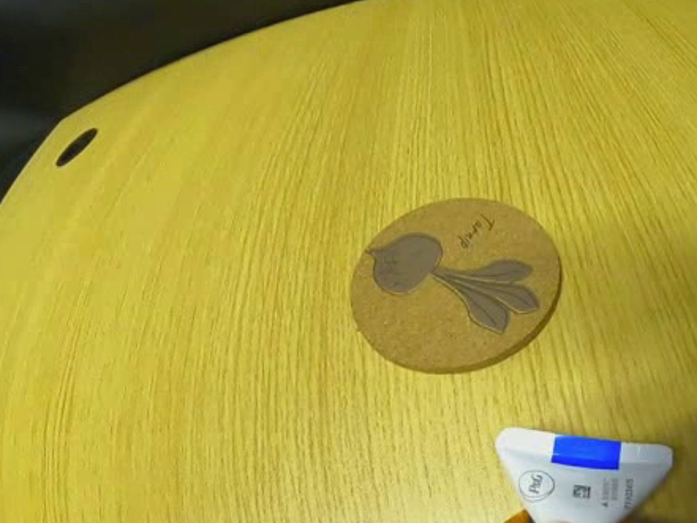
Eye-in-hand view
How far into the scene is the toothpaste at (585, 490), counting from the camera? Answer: The toothpaste at (585, 490) sits about 10.5 cm away.
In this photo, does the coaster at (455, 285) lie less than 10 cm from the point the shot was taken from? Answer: no
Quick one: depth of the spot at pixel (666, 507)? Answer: Roughly 11.1 cm.
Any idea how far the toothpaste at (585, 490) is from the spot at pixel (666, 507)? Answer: Looks like 3.8 cm.
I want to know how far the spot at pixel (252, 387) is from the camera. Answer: The spot at pixel (252, 387) sits about 20.2 cm away.
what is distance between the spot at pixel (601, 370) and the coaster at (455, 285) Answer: About 6.6 cm, straight-line.
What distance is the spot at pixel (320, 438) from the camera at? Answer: Roughly 17.6 cm from the viewpoint.
